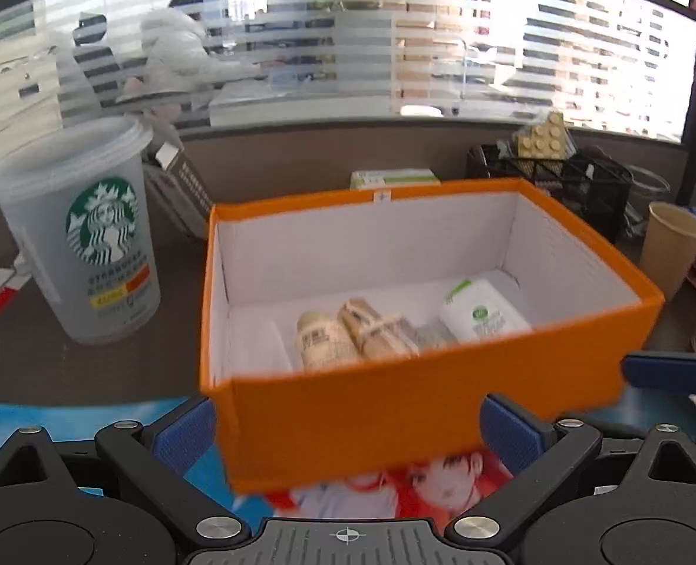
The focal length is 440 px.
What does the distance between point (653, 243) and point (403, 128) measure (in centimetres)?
30.5

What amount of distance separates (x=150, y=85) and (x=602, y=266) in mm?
470

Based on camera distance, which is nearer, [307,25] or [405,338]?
[405,338]

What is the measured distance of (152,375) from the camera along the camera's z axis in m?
0.329

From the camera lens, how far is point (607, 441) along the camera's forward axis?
84mm

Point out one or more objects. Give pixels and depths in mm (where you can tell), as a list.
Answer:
- orange box (408, 416): 222 mm
- paper cup (670, 248): 366 mm
- white-and-green pack (484, 310): 343 mm
- rose-gold tube (375, 328): 315 mm
- black mesh organiser (555, 181)
- beige bottle (325, 337): 309 mm

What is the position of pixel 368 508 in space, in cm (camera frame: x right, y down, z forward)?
(1.2, 13.5, 23.9)

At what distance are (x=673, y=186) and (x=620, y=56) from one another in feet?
0.797

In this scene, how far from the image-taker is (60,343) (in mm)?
356

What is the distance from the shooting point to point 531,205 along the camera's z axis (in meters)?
0.381

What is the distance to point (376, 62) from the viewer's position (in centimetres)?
43.3

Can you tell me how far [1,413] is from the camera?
26.2cm

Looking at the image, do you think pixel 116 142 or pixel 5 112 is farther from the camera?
pixel 5 112

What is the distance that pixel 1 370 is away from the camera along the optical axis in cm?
32.1

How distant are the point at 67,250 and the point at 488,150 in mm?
436

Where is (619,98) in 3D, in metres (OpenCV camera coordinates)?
(0.368, -0.253, 0.477)

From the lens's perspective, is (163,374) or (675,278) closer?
(163,374)

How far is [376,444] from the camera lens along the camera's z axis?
0.761ft
